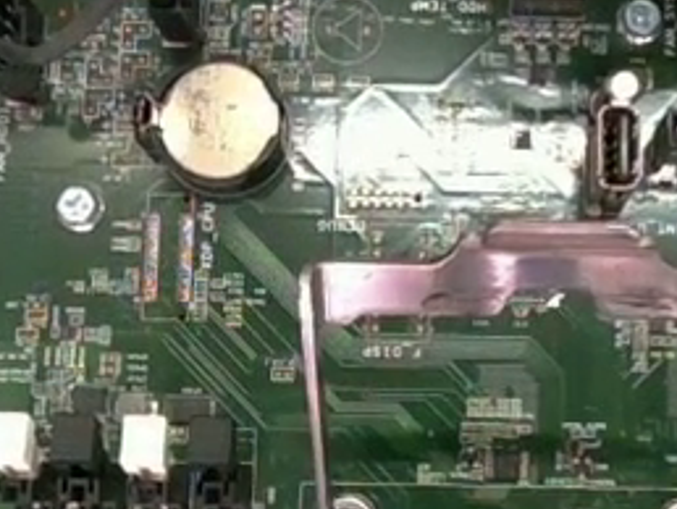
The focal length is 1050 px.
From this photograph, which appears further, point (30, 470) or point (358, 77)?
point (358, 77)

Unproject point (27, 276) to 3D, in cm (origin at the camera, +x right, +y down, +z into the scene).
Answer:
(-5.2, 0.4, 18.2)

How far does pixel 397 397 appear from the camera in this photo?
172 millimetres

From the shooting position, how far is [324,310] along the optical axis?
0.127 meters

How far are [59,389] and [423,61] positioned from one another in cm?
8.3

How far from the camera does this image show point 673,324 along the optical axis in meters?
0.170

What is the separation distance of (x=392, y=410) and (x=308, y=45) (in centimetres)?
6.5

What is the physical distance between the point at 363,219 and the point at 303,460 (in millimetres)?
42

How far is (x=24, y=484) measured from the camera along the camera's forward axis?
0.539 ft

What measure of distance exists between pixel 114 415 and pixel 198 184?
41 millimetres

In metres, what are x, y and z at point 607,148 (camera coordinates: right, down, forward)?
(0.044, -0.017, 0.168)

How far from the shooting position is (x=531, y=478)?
0.548 feet

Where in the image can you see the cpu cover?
(541, 258)

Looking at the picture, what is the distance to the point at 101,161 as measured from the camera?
18.5 cm

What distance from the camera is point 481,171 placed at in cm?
17.9

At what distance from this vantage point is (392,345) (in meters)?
0.174
